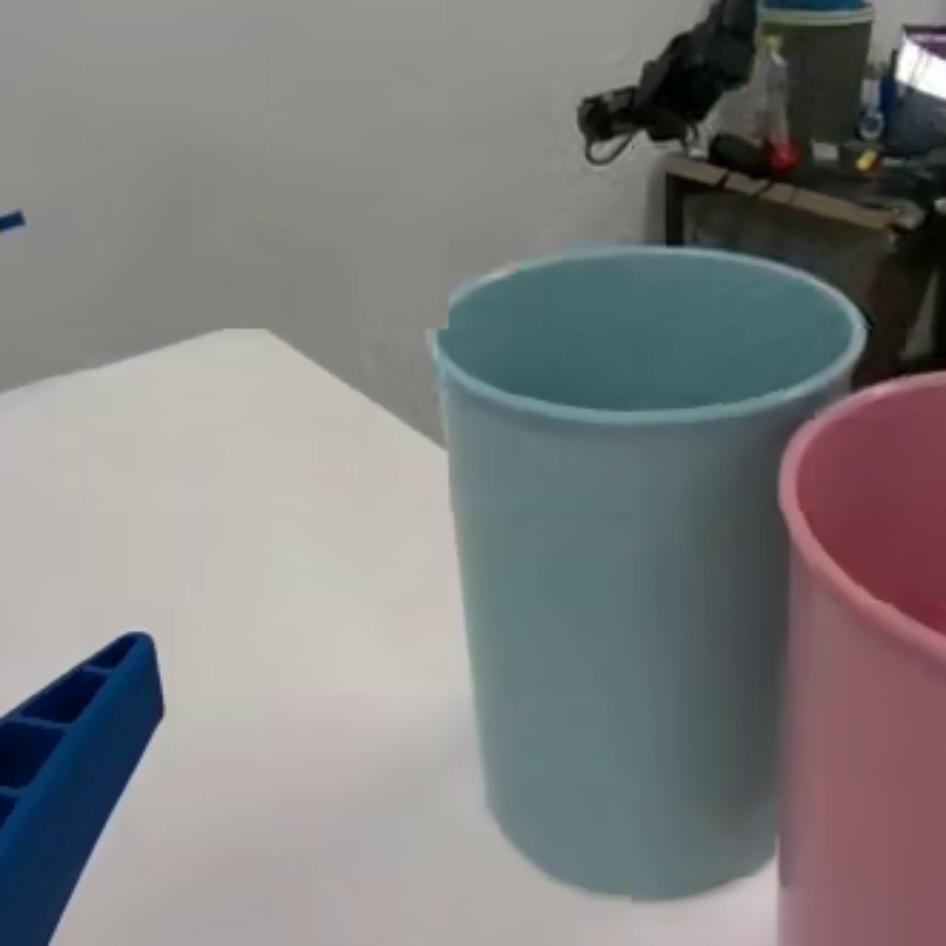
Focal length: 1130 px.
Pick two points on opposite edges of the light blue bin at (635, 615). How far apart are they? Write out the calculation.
True size: about 26.7 cm
Edge pixels: (553, 876), (665, 249)
Apparent size = sqrt((665 - 553)^2 + (876 - 249)^2) = 637 px
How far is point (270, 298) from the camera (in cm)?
160.7
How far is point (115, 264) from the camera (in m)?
1.456
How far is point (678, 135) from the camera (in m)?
0.948
